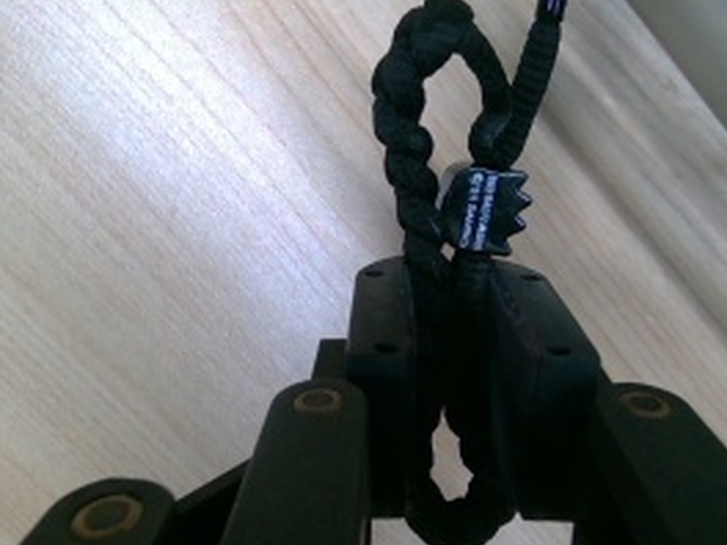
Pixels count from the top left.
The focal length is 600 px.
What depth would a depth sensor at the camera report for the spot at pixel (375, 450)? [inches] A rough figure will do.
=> 3 in, roughly.
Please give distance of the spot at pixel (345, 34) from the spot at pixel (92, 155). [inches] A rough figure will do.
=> The distance is about 2 in.
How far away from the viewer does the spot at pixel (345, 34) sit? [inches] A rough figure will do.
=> About 5 in.
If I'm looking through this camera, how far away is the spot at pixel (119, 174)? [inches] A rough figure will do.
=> That's 5 in.
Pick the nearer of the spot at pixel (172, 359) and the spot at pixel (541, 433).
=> That would be the spot at pixel (541, 433).
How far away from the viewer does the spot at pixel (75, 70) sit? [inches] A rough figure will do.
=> That's 5 in.
